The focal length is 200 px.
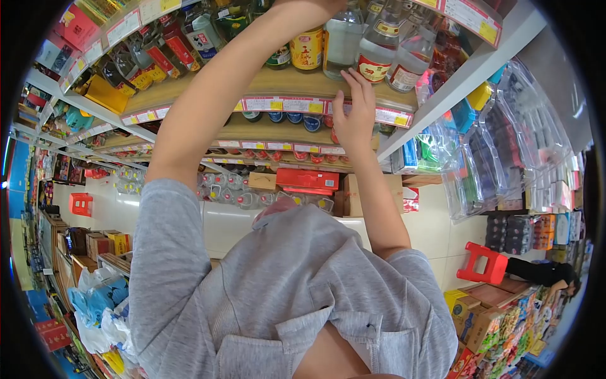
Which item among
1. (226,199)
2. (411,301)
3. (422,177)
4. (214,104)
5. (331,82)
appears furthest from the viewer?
(226,199)

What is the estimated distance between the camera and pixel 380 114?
37.2cm

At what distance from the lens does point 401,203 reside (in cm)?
92.3

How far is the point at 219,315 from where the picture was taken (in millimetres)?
156

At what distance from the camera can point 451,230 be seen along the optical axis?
5.110 feet

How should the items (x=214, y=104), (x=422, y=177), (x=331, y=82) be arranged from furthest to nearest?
(x=422, y=177) > (x=331, y=82) > (x=214, y=104)

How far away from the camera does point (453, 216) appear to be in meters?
0.368

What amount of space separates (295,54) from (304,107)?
118 mm

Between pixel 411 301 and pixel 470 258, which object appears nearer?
pixel 411 301

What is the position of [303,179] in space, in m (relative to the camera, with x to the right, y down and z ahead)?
(0.011, -0.083, 1.092)

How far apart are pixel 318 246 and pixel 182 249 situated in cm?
26.7

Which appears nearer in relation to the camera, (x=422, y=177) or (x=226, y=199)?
(x=422, y=177)

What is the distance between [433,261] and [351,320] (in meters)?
2.036

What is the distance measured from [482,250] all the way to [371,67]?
2.530 meters

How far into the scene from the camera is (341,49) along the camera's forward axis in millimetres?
410

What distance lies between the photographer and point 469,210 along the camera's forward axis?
0.305 meters

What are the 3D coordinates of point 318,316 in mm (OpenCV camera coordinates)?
(17, 125, 170)

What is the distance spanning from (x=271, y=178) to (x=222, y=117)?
3.508ft

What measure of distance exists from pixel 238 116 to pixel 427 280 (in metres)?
0.788

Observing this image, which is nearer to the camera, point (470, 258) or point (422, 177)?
point (422, 177)

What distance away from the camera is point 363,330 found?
0.160 metres

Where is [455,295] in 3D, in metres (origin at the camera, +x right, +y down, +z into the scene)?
(1.703, 1.116, 1.419)

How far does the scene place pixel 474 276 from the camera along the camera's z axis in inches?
57.70
